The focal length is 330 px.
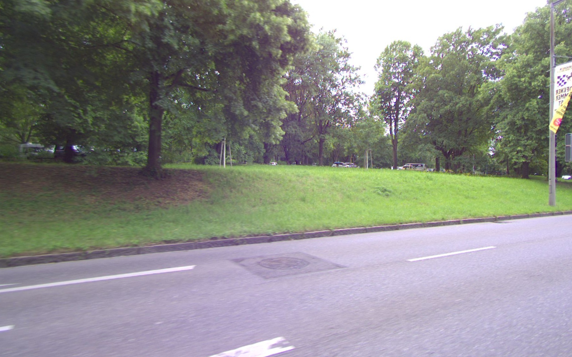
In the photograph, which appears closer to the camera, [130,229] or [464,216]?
[130,229]

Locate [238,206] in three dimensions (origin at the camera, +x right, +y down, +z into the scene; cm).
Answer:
(-163, 90, 1109)

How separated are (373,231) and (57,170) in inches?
433

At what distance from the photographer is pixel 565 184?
93.6 ft

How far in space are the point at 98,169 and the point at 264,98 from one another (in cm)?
692

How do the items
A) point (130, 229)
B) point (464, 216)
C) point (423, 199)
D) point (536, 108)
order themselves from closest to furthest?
point (130, 229) → point (464, 216) → point (423, 199) → point (536, 108)

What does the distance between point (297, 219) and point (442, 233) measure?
4.00m

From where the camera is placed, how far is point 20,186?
33.4 feet

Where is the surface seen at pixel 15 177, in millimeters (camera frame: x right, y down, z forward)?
(-8762, -26, 10531)

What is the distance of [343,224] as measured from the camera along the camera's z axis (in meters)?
9.89

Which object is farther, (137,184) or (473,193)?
(473,193)

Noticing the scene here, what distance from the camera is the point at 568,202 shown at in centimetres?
1892

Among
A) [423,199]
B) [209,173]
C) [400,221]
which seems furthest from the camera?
[423,199]

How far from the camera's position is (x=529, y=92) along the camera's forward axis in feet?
98.2

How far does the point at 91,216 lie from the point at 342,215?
24.4ft

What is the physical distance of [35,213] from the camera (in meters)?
8.94

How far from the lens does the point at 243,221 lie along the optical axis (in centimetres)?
927

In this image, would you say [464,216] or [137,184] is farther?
[464,216]

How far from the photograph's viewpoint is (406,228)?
10.4 metres

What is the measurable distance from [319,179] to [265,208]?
549 centimetres

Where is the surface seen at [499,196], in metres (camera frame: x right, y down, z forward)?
(12.25, 0.97, 19.05)

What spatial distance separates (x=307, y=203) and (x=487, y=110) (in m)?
31.1

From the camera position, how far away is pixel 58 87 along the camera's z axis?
30.6 feet
